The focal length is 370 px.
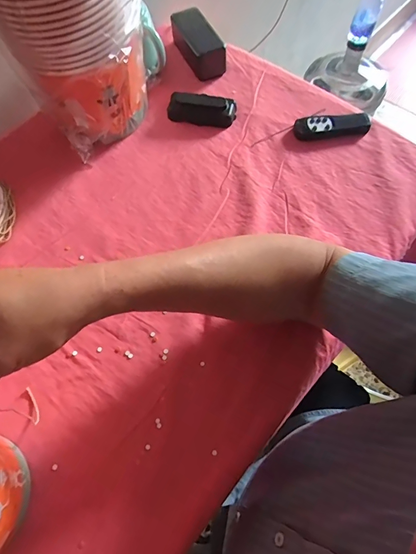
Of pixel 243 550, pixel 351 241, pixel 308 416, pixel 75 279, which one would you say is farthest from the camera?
pixel 308 416

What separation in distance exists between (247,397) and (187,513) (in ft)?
0.421

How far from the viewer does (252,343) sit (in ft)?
1.401

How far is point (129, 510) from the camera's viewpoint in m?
0.370

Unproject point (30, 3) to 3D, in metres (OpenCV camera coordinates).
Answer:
(-0.187, -0.288, 0.385)

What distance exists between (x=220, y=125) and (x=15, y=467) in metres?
0.528

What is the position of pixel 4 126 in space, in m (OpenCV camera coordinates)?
(-0.341, -0.254, 0.615)

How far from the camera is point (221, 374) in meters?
0.421

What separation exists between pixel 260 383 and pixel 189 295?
15.7cm

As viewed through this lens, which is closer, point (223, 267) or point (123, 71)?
point (223, 267)

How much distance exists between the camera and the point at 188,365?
42.7 centimetres

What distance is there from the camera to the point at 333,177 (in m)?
0.541

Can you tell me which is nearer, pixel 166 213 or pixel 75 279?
pixel 75 279

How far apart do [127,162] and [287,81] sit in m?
0.312

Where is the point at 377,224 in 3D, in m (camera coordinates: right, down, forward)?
(0.233, -0.073, 0.504)

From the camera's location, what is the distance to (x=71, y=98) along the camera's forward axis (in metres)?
0.493

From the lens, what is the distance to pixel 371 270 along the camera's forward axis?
33.7 centimetres

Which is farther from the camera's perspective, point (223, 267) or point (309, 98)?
point (309, 98)

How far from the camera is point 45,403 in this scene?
415mm

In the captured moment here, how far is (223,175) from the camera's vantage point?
0.546m

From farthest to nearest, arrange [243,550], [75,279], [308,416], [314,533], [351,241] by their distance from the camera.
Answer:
[308,416]
[351,241]
[243,550]
[314,533]
[75,279]

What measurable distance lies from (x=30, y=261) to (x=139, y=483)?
1.021ft

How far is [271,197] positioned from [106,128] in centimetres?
26.5
